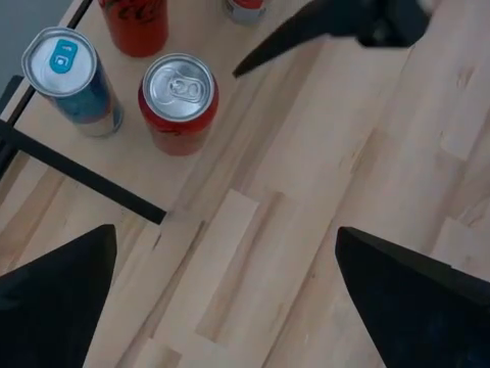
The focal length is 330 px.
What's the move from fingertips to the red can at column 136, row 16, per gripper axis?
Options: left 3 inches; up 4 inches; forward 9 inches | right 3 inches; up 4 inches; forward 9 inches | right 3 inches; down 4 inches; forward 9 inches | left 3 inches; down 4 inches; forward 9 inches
left 3 inches; up 4 inches; forward 9 inches
